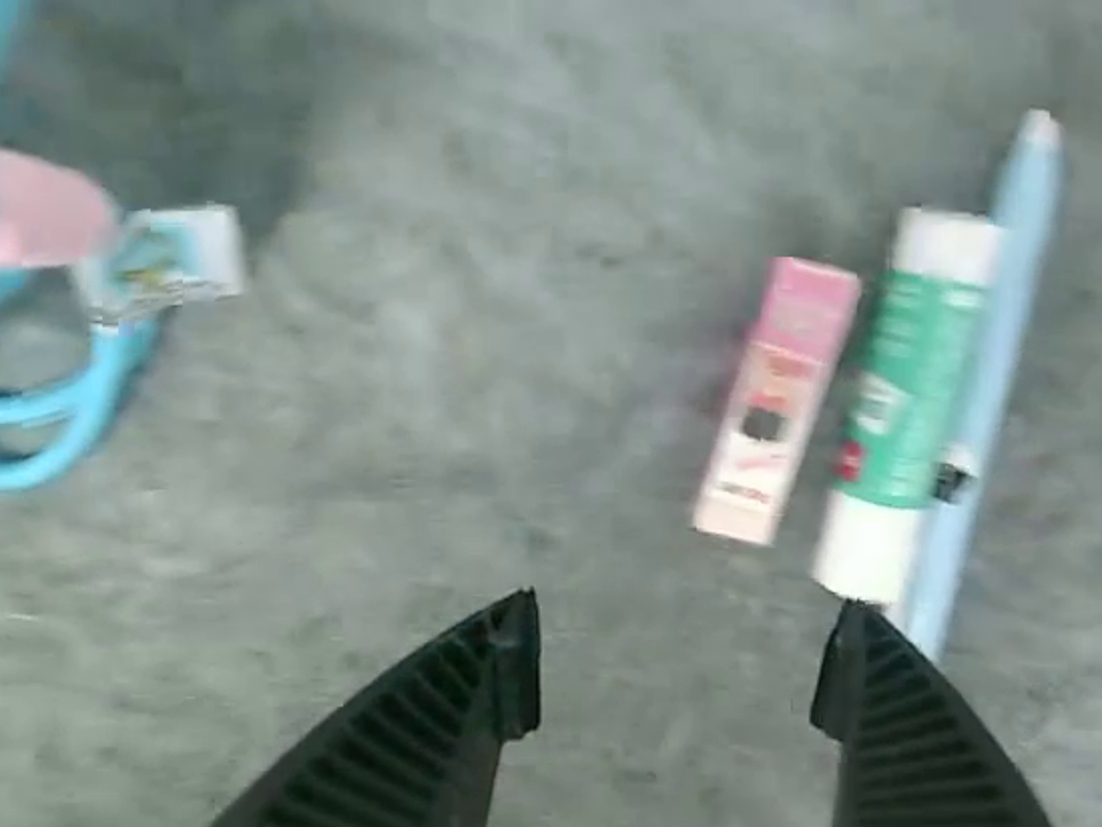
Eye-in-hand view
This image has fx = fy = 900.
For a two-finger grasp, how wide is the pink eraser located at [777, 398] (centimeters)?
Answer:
1.9 centimeters
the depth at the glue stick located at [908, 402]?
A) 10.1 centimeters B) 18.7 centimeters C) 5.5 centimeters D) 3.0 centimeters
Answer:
B) 18.7 centimeters
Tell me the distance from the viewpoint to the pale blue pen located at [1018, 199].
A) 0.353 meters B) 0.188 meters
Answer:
B) 0.188 meters
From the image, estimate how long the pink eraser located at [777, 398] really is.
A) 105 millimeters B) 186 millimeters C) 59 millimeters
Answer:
C) 59 millimeters
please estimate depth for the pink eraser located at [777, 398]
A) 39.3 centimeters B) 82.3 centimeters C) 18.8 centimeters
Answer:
C) 18.8 centimeters
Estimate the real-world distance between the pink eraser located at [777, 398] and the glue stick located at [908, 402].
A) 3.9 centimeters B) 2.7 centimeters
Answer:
B) 2.7 centimeters
